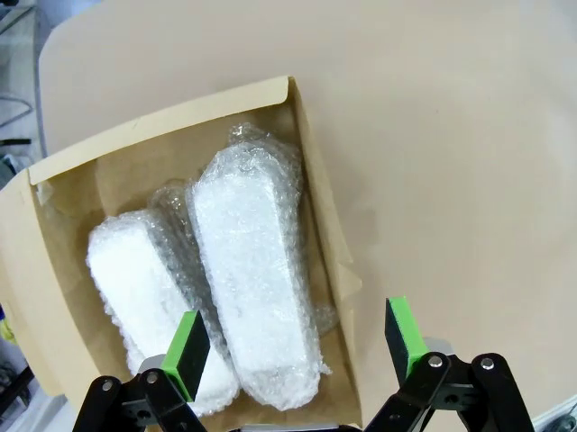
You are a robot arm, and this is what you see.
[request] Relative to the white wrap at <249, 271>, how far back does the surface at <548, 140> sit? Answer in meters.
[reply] around 0.049 metres
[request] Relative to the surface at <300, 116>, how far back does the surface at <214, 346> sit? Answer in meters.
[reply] around 0.030 metres
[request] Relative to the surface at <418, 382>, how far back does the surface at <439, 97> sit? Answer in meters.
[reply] around 0.151 metres
